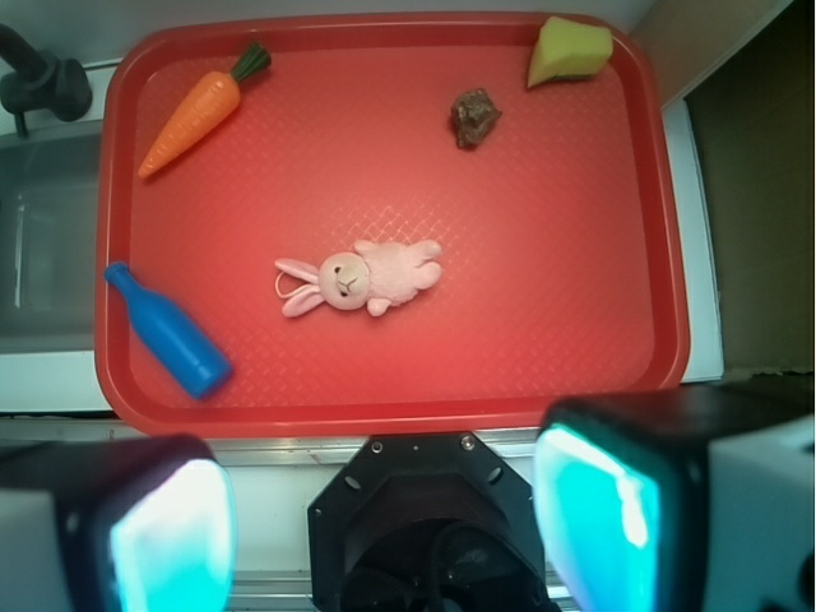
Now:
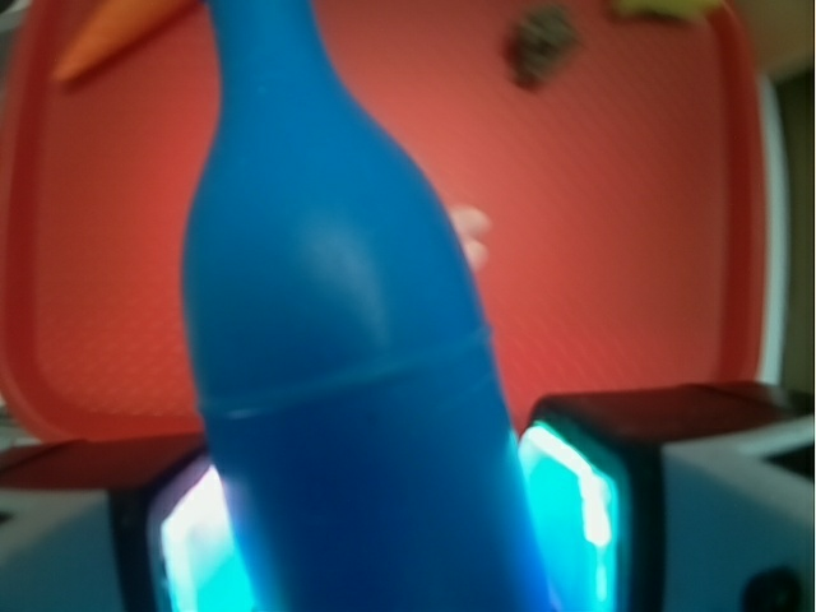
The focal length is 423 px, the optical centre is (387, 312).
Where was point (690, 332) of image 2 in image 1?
[623, 315]
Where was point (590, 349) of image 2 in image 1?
[539, 335]
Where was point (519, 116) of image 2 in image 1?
[463, 169]
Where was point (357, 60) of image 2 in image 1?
[343, 145]
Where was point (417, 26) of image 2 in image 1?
[383, 116]
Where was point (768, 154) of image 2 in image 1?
[673, 168]
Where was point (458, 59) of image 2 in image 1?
[414, 135]
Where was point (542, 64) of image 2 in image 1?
[474, 131]
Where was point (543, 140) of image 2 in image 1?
[483, 184]
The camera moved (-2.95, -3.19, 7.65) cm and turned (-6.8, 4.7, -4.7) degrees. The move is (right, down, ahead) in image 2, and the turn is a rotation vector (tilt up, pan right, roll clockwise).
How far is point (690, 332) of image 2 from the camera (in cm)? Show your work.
In image 1: (623, 315)
Lens distortion: too large to triangulate
Depth ≈ 23.5 cm
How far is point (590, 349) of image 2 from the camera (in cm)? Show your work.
In image 1: (539, 335)
Lens distortion: small
Corrected for the turn = (539, 335) rotated by (6.8, -4.7, 4.7) degrees = (500, 295)
Disparity in x = 500 - 590 = -90 px
Pixels from centre = 500 - 387 = 113 px
Depth = (focal length · move right - pixels from centre · move ahead) / disparity = (423 · (-2.95) - 113 · 7.65) / (-90) = (-1247.85 - 864.45) / (-90) = -2112.3 / (-90) = 23.5 cm
